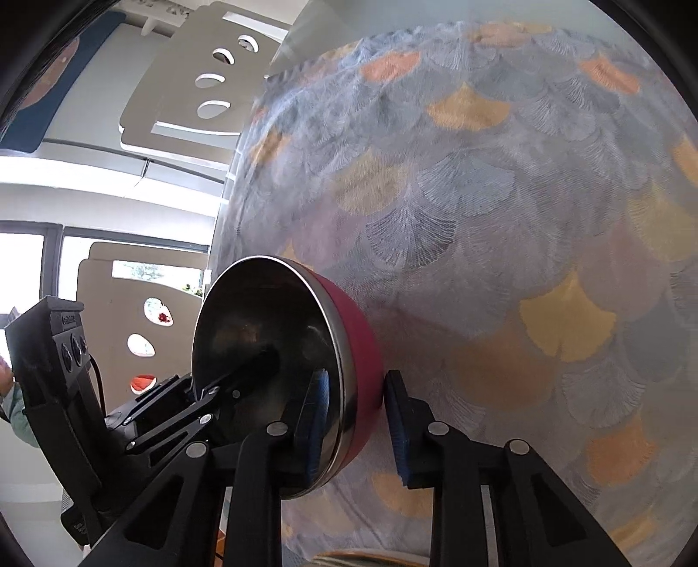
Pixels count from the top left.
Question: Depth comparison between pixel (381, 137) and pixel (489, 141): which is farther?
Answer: Pixel (381, 137).

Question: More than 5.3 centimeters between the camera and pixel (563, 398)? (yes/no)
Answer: Yes.

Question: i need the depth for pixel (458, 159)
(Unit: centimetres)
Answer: 10.6 centimeters.

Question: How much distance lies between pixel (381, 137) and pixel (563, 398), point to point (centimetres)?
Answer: 15.7 centimeters.

